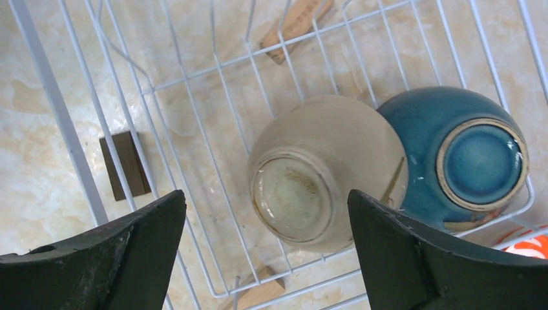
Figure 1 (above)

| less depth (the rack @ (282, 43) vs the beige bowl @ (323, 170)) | The beige bowl. |
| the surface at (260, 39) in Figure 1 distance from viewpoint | 27 centimeters. |
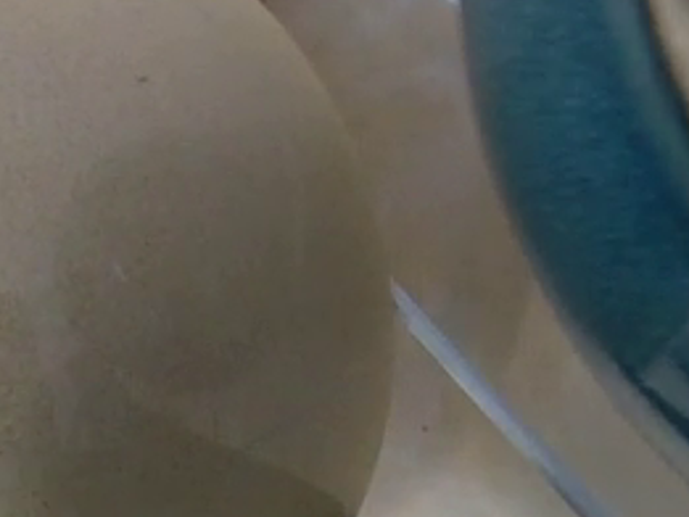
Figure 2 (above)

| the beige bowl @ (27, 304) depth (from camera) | 11 centimeters. |
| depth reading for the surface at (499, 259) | 17 centimeters. |
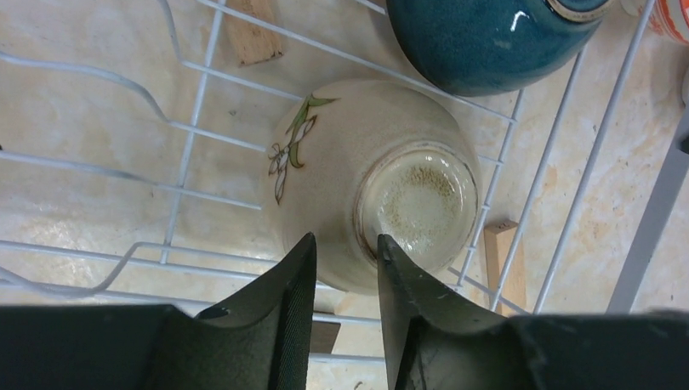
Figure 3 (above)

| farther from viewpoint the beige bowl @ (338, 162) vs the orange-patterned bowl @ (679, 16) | The orange-patterned bowl. |
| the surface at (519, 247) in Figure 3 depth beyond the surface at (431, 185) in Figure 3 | 13 centimeters. |
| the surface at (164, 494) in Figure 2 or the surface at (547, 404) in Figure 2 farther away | The surface at (547, 404) in Figure 2. |
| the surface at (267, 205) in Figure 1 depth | 18 centimeters. |
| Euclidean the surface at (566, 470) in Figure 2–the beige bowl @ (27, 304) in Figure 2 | 9 centimeters. |
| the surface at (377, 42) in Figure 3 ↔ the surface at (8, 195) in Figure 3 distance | 21 centimeters. |
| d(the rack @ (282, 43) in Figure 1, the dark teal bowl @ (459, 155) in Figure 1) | 17 centimeters. |
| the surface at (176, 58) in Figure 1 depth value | 26 centimeters. |
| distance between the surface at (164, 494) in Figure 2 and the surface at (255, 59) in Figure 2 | 5 centimeters. |
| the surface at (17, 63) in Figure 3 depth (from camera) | 17 centimeters. |
